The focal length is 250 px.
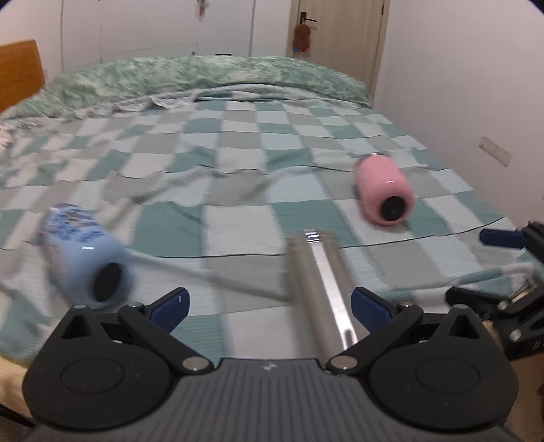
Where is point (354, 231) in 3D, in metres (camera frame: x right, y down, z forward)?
(0.116, 0.005, 0.348)

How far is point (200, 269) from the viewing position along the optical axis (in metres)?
0.269

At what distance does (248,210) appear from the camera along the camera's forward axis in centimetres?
36.4

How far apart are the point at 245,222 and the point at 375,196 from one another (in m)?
0.188

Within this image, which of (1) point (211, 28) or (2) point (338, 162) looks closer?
(2) point (338, 162)

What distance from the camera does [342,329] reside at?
0.585 ft

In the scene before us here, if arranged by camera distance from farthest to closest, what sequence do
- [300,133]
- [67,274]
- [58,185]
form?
[300,133], [58,185], [67,274]

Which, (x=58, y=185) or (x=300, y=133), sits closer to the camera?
(x=58, y=185)

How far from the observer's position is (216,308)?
23.6cm

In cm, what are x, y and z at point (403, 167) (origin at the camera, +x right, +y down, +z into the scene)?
(29.7, -13.6, 51.1)

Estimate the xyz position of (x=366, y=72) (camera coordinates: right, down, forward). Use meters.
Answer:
(0.900, -1.475, 1.977)

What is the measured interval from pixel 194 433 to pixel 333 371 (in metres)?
0.038

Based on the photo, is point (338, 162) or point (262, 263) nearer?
point (262, 263)

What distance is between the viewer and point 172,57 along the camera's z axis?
3.010ft

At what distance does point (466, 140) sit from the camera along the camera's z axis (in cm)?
123.7

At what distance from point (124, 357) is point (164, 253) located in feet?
0.817

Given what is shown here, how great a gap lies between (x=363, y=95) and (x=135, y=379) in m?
1.299

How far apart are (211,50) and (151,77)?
44.80 inches

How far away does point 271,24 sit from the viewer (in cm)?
158.7

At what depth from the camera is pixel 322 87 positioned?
934 mm

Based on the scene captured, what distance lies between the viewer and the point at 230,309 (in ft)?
0.779

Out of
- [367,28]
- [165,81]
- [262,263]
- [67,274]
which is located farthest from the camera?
[367,28]

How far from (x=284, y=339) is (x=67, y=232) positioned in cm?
23.4
